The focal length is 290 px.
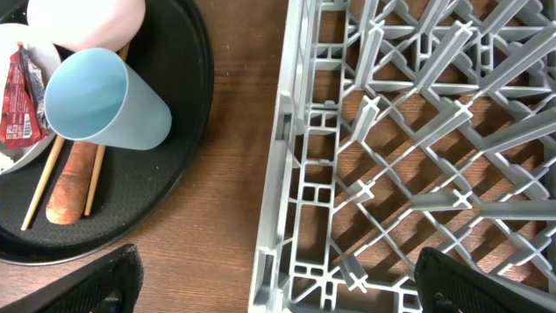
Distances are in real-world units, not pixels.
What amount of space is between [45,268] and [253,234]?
0.229 m

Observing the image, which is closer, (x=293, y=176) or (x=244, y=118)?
(x=293, y=176)

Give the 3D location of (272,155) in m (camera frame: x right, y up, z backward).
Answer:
(-0.004, 0.001, -0.172)

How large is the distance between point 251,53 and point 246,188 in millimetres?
145

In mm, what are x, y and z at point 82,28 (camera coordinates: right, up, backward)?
(-190, 125, -272)

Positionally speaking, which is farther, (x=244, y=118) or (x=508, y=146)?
(x=244, y=118)

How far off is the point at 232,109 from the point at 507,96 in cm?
25.1

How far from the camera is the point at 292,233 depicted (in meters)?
0.249

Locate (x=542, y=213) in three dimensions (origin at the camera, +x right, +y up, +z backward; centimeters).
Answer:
(15.2, -3.3, -16.4)

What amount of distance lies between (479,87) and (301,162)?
16.5 cm

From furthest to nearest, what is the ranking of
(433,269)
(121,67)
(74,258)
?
(74,258)
(121,67)
(433,269)

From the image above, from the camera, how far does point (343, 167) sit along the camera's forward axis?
264mm

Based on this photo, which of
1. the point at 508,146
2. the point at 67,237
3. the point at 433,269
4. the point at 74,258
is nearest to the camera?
the point at 433,269

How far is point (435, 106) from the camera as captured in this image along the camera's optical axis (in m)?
0.257

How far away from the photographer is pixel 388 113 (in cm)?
25.4

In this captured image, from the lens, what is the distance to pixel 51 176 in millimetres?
308

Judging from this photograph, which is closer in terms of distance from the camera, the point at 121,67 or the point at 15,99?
the point at 121,67

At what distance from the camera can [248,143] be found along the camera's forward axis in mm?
285

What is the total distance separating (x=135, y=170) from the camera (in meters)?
0.295

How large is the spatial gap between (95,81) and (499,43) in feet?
1.175

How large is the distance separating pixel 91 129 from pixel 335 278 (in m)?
0.247

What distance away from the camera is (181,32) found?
1.049 ft

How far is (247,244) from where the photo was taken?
26.6cm
